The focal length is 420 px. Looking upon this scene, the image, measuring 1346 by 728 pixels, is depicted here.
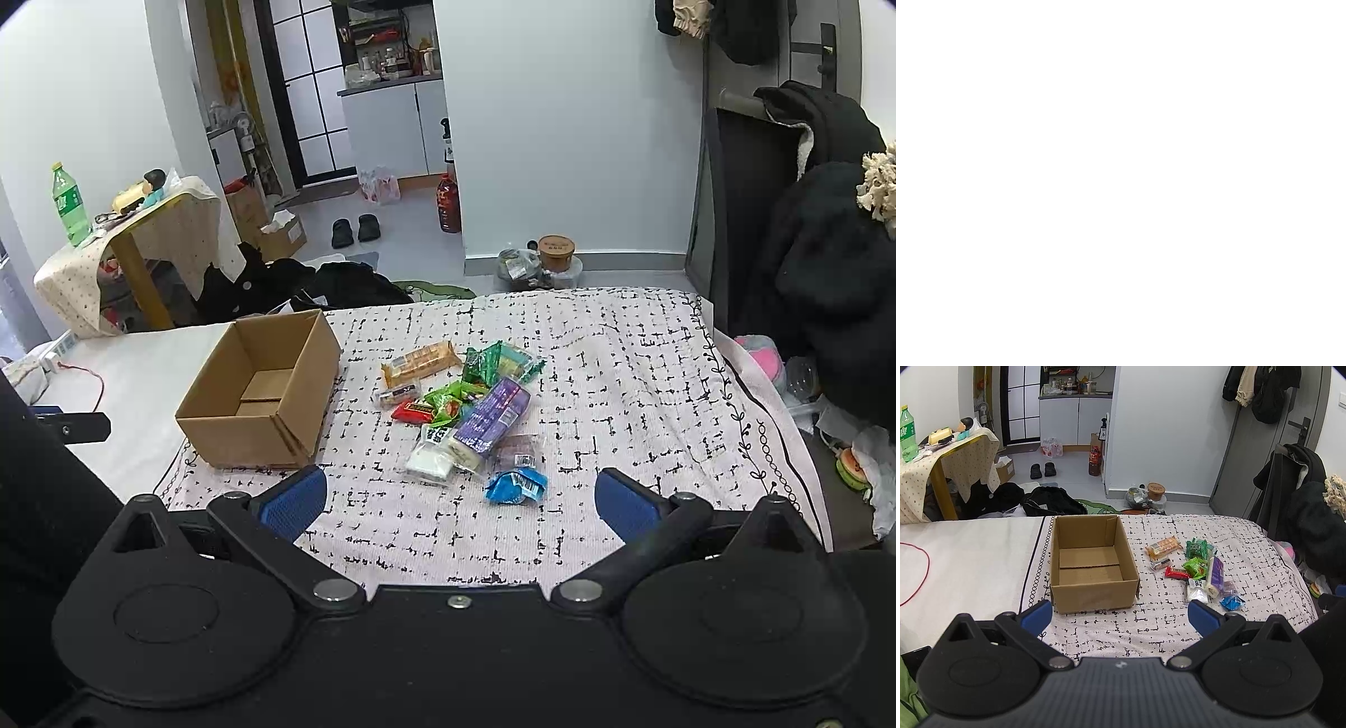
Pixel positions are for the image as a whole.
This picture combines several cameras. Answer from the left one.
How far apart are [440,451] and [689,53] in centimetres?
149.6

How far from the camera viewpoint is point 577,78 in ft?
3.62

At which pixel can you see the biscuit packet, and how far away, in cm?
[421,362], 54.7 cm

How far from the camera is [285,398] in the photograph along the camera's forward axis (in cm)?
42.2

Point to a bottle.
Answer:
(70, 203)

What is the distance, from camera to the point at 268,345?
0.57m

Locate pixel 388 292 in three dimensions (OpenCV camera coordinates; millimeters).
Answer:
(-234, -256, 1370)

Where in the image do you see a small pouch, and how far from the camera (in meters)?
[515, 485], 0.385 meters

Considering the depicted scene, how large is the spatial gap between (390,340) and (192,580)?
585 mm

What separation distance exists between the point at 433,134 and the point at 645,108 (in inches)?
60.13

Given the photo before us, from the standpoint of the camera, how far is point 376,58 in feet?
7.16

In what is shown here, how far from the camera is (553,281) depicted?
4.726 ft

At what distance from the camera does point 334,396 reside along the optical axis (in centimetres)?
55.3

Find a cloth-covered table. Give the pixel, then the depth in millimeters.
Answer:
[167,223], 1088 millimeters

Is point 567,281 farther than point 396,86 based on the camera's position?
No

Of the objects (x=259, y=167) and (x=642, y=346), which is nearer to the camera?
(x=642, y=346)

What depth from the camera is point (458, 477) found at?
1.412 feet

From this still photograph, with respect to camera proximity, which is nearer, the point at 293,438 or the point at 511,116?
the point at 293,438

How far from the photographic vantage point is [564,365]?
1.718 ft

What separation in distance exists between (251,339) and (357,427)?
0.743 ft

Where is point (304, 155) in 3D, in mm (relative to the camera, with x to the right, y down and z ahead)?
(-1238, -1712, 2887)
